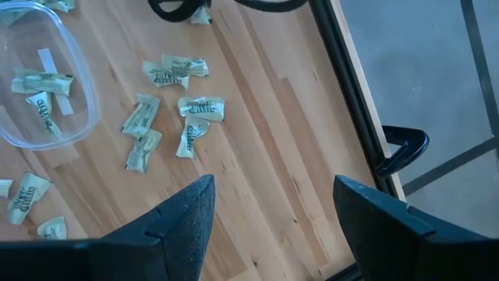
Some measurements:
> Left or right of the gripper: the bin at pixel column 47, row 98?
left
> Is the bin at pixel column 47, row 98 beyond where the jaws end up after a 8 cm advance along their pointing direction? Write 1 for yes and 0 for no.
1
